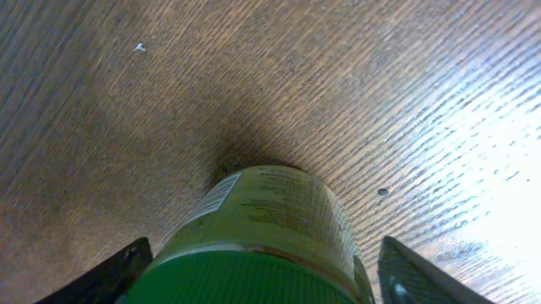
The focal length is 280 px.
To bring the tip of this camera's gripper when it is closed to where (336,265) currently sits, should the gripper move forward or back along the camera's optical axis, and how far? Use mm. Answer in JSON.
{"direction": "back", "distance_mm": 23}

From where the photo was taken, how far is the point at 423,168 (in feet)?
0.357

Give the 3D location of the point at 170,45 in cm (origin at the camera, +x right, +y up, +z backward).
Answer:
(-3.9, 4.2, -10.8)

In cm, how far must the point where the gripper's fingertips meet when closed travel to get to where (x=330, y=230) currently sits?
2.4

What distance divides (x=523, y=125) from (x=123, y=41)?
15.7cm

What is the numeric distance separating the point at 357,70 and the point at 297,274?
7.5 centimetres

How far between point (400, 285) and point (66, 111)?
145mm

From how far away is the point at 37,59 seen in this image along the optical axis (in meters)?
0.117

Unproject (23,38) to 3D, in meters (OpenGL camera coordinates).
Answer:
(-0.104, 0.048, -0.115)

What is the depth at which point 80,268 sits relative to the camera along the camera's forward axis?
14.7 cm

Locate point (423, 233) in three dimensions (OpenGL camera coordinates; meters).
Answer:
(0.066, -0.035, -0.116)

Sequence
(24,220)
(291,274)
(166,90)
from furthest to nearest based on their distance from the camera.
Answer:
(24,220) > (166,90) > (291,274)

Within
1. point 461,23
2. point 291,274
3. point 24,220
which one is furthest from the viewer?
point 24,220

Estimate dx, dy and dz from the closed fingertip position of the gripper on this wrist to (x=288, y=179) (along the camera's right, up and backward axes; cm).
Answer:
(0.8, 2.4, -0.8)

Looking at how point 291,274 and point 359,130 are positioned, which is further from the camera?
point 359,130

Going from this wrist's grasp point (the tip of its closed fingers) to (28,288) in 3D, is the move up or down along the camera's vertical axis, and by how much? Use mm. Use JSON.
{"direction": "down", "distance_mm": 44}

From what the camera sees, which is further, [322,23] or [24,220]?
[24,220]

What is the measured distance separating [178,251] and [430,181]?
98mm

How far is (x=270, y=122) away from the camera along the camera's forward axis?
0.366ft

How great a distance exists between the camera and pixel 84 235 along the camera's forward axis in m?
0.140

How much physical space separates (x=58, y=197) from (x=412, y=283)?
157mm

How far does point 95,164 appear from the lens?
12.8cm

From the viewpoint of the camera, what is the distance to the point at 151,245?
0.448ft

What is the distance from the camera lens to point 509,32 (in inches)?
3.64

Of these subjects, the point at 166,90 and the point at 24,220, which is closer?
the point at 166,90

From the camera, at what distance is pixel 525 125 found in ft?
0.328

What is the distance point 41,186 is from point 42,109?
40 millimetres
